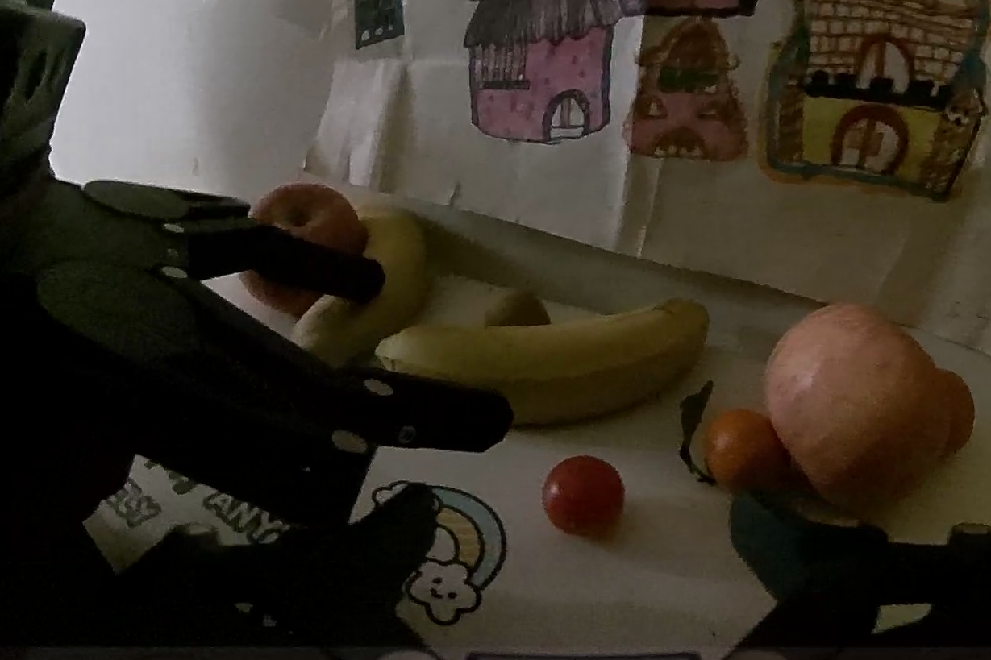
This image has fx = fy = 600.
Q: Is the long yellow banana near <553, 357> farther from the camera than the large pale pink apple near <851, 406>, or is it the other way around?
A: the long yellow banana
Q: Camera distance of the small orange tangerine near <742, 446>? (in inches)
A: 7.1in
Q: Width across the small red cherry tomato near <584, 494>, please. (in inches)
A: 1.0in
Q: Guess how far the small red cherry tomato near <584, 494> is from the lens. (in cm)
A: 17.2cm
